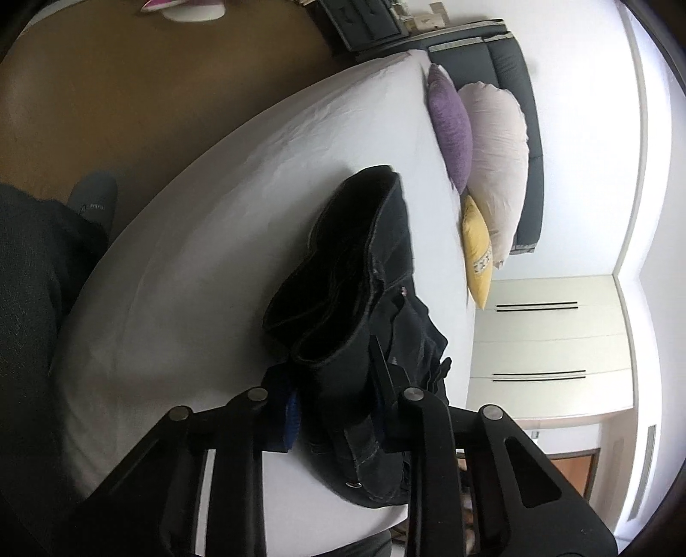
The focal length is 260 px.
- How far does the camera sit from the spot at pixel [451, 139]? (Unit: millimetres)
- 725 mm
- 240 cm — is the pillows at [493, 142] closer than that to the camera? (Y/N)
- Y
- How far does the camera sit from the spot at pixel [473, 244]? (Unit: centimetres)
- 97.9 cm
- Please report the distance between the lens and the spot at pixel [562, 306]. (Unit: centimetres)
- 234.9 cm
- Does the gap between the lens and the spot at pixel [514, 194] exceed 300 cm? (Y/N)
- N
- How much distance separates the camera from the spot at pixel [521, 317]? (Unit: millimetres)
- 2653 mm
